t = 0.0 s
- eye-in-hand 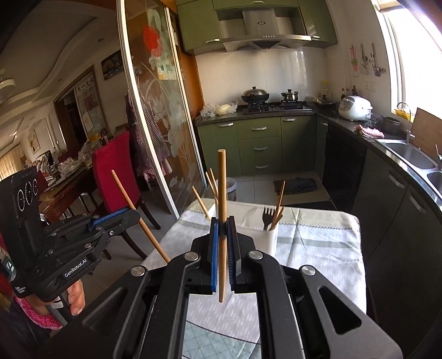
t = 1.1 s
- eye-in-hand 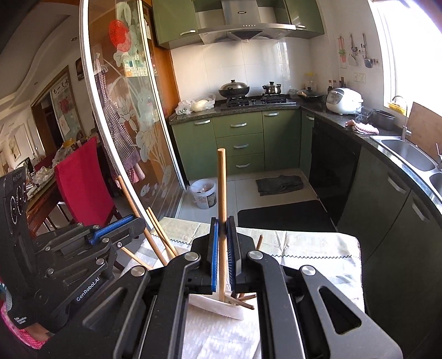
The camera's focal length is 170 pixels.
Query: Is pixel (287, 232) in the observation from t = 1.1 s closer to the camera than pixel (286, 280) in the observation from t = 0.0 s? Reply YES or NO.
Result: NO
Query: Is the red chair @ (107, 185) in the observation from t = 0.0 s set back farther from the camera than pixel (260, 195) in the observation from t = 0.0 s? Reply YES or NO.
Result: NO
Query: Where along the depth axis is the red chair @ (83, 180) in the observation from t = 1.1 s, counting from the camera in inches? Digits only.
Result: 31.1
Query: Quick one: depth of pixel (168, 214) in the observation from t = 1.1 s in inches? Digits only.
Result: 53.0
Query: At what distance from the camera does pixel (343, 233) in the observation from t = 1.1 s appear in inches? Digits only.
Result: 36.2
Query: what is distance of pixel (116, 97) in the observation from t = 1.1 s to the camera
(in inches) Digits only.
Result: 29.6
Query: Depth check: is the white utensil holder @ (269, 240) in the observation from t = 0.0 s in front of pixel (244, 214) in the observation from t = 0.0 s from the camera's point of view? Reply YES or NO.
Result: YES
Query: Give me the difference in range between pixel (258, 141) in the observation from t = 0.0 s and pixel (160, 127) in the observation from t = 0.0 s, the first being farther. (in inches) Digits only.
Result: 26.2
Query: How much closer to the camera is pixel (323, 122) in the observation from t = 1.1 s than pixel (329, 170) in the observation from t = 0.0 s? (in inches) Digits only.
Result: 13.6
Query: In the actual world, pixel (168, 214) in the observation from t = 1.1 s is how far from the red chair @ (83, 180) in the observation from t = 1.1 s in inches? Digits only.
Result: 29.1
